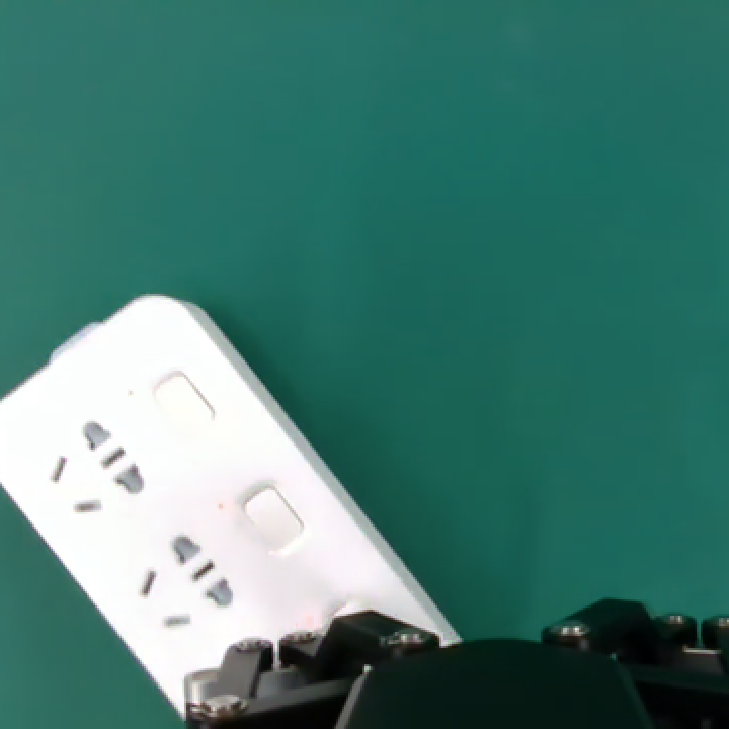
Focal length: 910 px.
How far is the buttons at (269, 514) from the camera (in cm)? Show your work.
Actual span ≈ 1.8 cm
Edges: (255, 494), (290, 541)
Span in pixels = √((290 − 255)² + (541 − 494)²) = 59 px
Depth = focal length × actual span ÷ span in pixels = 910 × 1.8 ÷ 59 = 27.8 cm
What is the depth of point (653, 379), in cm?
30.5
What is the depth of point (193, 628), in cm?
27.2
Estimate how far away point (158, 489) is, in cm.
27.2
